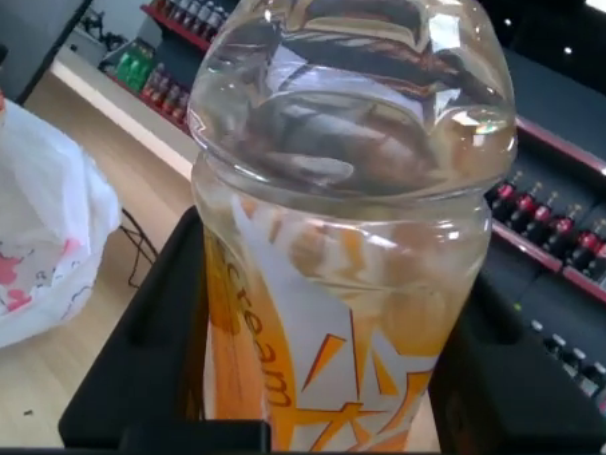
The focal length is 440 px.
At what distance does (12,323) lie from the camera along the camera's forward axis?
12.13 inches

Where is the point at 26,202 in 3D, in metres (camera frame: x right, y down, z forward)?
(-0.276, -0.025, 0.417)

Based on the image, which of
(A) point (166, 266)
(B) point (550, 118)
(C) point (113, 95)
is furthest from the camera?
(B) point (550, 118)

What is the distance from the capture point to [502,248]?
67.19 inches

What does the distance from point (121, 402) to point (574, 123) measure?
2.147 metres

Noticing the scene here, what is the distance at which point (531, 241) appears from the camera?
1649 mm

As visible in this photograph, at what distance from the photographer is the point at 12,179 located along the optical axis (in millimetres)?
409

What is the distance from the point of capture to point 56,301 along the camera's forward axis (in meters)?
0.340

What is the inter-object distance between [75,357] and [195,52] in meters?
1.736

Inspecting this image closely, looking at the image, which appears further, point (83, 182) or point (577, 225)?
point (577, 225)

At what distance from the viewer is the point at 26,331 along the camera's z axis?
12.67 inches

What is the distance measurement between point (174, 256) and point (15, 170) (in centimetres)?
40.6

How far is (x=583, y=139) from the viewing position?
1.818 m

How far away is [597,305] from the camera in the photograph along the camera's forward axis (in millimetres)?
1576

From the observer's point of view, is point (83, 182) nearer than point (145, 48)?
Yes

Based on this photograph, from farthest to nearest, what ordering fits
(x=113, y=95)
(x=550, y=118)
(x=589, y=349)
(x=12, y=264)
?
1. (x=550, y=118)
2. (x=589, y=349)
3. (x=113, y=95)
4. (x=12, y=264)

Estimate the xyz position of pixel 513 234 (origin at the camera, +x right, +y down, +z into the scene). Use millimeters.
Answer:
(766, 27, 1650)

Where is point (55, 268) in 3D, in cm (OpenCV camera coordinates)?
(-24.7, 4.1, 41.8)

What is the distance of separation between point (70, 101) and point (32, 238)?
1.145ft

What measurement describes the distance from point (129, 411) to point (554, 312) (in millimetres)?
1832

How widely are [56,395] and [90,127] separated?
1.542 feet

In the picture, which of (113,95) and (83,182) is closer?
(83,182)

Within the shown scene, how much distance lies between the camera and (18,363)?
33.8cm
